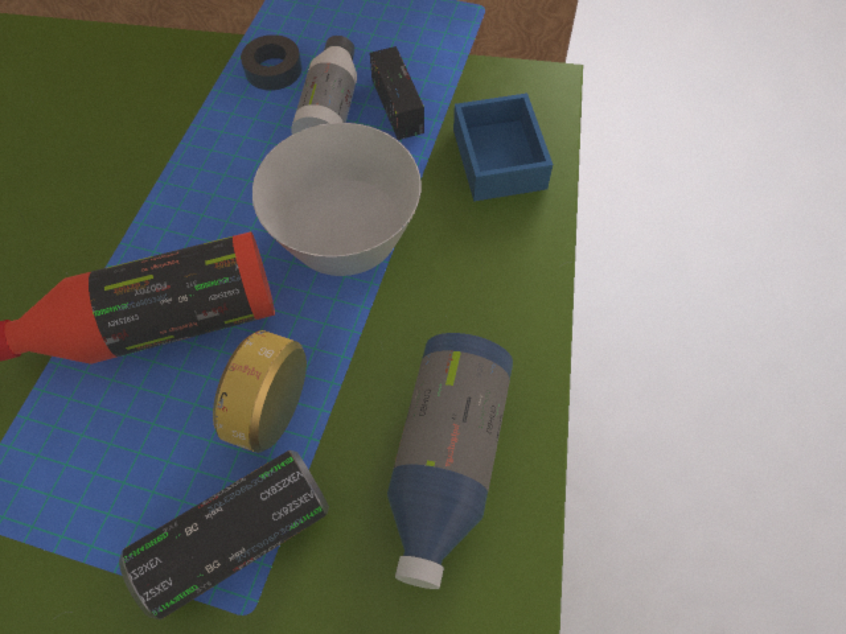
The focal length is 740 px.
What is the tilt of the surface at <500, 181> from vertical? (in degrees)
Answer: 0
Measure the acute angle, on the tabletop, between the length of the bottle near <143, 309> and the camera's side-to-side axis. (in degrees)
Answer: 17
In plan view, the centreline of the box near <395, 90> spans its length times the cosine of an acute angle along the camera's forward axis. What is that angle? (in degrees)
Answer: 18
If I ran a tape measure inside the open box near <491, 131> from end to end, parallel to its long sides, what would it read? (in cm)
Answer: 7.8
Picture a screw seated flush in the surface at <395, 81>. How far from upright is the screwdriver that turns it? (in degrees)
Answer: 0
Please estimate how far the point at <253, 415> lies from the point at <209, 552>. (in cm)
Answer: 9.2
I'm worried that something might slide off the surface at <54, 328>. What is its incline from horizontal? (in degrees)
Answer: 44
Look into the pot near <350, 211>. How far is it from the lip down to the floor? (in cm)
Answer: 5.4
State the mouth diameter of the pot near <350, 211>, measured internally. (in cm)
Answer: 13.7
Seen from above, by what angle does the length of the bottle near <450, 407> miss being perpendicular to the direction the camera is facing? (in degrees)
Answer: 77
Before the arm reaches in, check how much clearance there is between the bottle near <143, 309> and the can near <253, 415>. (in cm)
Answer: 2.8
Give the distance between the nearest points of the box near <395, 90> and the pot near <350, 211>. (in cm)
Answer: 4.9
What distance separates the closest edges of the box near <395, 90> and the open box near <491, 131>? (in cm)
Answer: 2.8
